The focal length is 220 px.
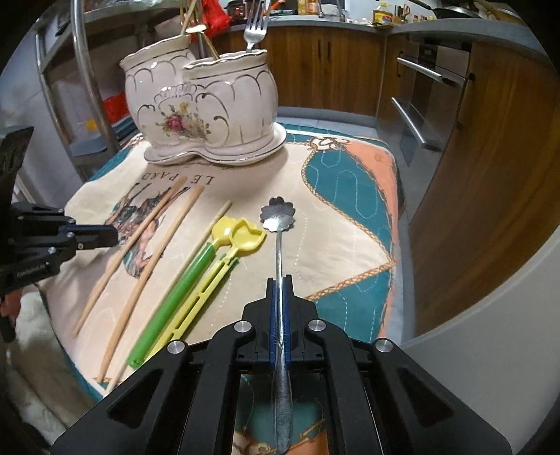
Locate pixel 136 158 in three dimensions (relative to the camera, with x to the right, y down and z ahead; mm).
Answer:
(-223, -114, 267)

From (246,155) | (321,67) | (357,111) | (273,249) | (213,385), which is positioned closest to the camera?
(213,385)

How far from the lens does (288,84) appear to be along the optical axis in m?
1.29

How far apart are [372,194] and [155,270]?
0.646 feet

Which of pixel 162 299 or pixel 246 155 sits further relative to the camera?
pixel 246 155

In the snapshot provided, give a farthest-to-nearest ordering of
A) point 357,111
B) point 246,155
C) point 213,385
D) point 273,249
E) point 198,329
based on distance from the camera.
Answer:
point 357,111, point 246,155, point 273,249, point 198,329, point 213,385

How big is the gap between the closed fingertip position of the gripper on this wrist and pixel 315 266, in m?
0.03

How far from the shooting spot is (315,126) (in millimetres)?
1390

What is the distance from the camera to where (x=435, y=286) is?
1.335 ft

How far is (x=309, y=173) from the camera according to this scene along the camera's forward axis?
20.9 centimetres

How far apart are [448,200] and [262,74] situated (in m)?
0.49

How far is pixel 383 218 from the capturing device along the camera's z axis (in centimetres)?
16.7

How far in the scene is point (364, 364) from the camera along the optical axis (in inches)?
2.44

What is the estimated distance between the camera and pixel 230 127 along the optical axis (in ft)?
0.56

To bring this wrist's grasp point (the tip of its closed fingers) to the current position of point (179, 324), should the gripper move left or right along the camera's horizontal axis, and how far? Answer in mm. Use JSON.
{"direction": "left", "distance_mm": 65}

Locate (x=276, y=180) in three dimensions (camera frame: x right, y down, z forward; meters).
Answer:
(-0.004, -0.049, 0.205)

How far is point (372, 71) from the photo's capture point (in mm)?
1044

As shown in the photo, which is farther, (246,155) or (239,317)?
(246,155)

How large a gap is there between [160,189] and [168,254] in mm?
96

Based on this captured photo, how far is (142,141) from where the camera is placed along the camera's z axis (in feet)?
0.96

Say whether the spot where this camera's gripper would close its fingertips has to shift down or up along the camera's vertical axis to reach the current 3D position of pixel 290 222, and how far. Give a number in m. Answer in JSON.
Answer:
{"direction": "up", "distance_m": 0.044}

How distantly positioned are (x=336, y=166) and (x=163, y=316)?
0.21m

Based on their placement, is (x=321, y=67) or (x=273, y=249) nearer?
(x=273, y=249)

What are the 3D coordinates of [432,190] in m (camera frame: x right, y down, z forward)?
(0.431, -0.116, 0.496)

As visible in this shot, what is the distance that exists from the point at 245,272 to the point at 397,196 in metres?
0.17

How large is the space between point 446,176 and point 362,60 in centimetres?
115.5

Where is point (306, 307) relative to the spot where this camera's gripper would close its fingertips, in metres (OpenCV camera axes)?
(0.011, -0.002, -0.036)
